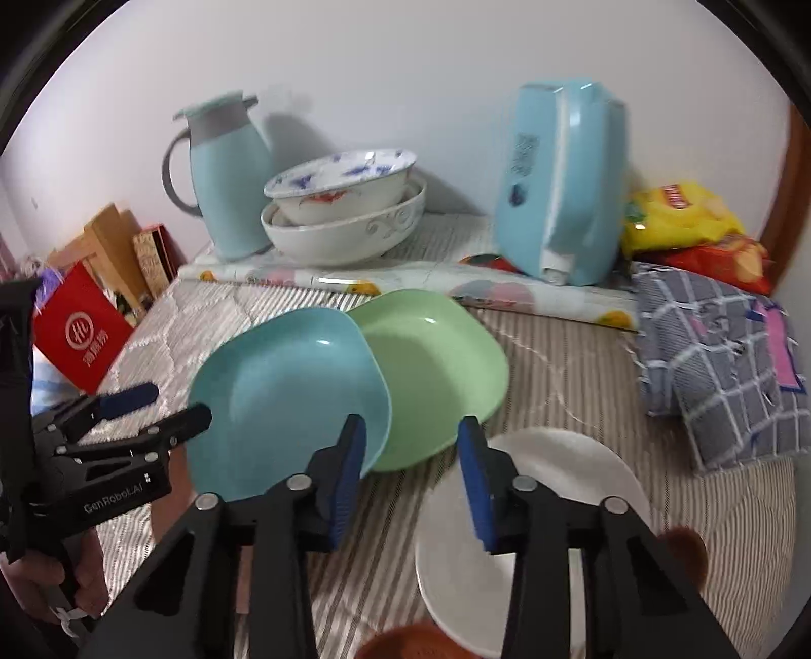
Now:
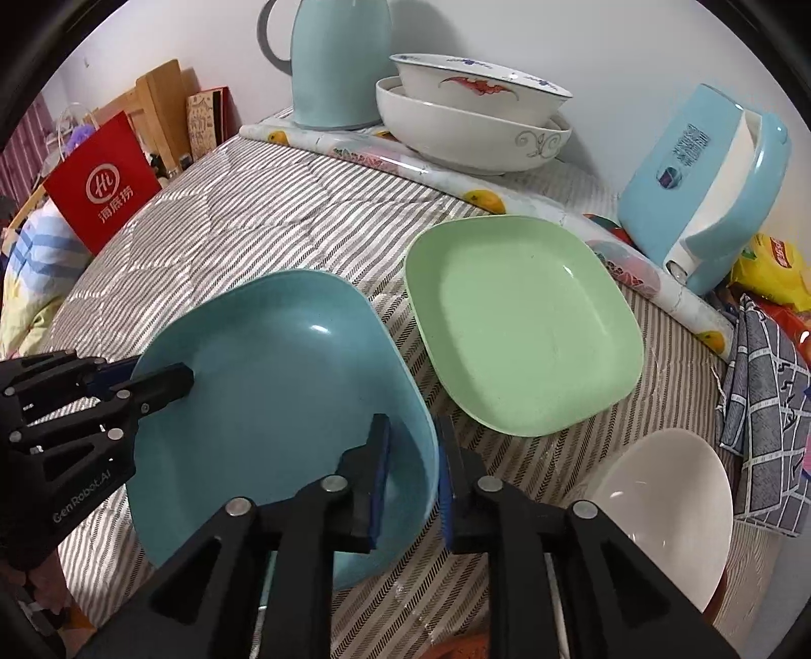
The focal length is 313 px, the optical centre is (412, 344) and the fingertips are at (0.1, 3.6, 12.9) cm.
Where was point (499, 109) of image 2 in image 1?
[349, 208]
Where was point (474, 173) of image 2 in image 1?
[356, 265]
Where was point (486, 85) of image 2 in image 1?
[330, 196]
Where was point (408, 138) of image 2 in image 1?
[295, 255]
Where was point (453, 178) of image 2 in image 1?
[334, 279]
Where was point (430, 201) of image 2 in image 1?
[325, 302]
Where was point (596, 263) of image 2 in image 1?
[455, 310]
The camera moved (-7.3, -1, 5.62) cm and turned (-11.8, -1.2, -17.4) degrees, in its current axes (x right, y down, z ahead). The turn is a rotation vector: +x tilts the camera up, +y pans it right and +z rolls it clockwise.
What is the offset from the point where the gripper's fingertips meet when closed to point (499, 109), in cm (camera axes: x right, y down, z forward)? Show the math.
In image 1: (349, 208)
Lens distortion: too large to triangulate
Depth by eye: about 18.7 cm
Right of the camera: about 6.8 cm
Down from the camera: about -18.5 cm
Offset = (right, down, depth) - fingertips = (6.8, -18.5, 18.7) - (0.1, 3.6, 12.9) = (6.7, -22.1, 5.8) cm
Would closing now pinch that exact spot? no
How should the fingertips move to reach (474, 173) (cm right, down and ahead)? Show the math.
In image 1: (356, 265)
Lens distortion: too large to triangulate
Depth by eye: about 24.5 cm
Right of the camera: about 5.5 cm
Down from the camera: about -15.3 cm
Offset = (right, down, depth) - fingertips = (5.5, -15.3, 24.5) - (0.1, 3.6, 12.9) = (5.4, -18.9, 11.6) cm
Would closing now pinch that exact spot? no
